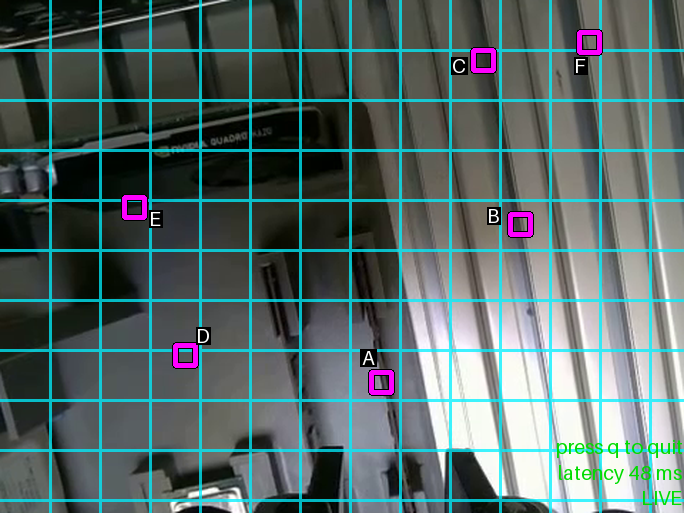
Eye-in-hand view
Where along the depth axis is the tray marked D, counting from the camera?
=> 9.8 inches
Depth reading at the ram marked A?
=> 9.7 inches
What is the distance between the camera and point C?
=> 9.5 inches
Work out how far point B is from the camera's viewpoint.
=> 9.7 inches
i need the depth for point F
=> 9.5 inches
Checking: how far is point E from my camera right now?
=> 9.2 inches
